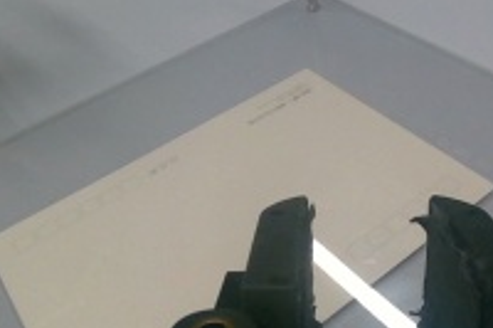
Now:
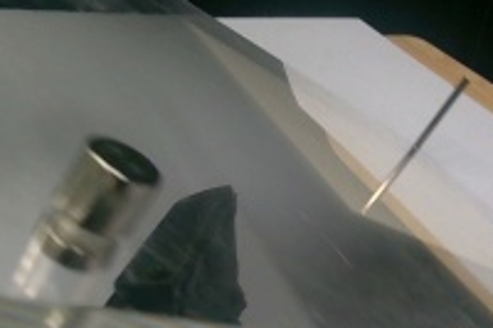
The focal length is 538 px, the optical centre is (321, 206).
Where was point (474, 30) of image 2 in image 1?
out of view
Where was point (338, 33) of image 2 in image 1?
out of view
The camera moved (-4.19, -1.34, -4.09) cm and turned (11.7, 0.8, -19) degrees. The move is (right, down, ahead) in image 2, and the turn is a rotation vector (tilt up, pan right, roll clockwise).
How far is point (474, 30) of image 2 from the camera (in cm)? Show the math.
In image 1: out of view, so can't triangulate
Depth by eye ≈ 148.7 cm
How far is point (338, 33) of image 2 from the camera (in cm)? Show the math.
In image 1: out of view, so can't triangulate
Depth by eye ≈ 62.1 cm
